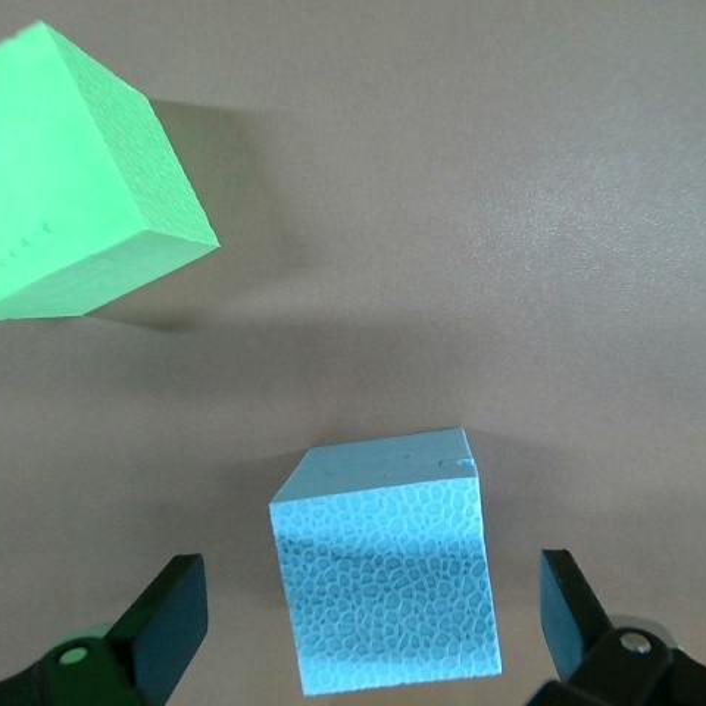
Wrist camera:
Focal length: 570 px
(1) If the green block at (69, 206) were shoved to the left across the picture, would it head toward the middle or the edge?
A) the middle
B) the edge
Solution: B
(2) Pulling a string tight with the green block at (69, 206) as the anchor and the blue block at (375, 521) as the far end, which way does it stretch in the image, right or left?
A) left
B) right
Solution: B
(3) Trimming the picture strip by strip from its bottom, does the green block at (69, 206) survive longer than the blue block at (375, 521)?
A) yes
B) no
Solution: A
